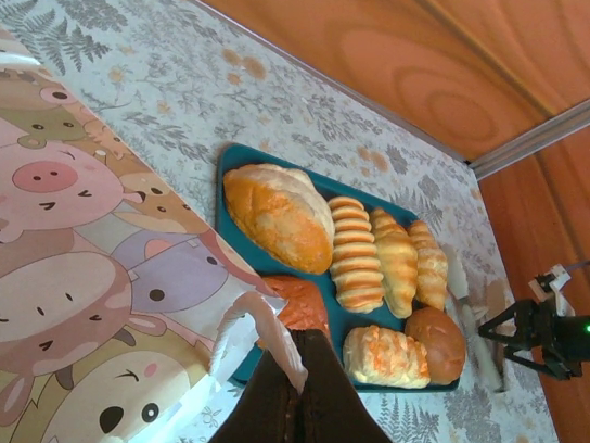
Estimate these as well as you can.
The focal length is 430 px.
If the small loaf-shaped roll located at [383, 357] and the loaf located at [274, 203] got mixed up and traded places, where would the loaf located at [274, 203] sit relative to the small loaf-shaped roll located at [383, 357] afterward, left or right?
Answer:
Right
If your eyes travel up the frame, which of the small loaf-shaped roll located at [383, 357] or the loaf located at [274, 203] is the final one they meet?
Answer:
The loaf
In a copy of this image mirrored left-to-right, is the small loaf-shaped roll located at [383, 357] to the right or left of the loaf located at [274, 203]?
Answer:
Left
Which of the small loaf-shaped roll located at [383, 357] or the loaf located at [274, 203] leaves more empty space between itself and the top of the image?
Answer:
The small loaf-shaped roll
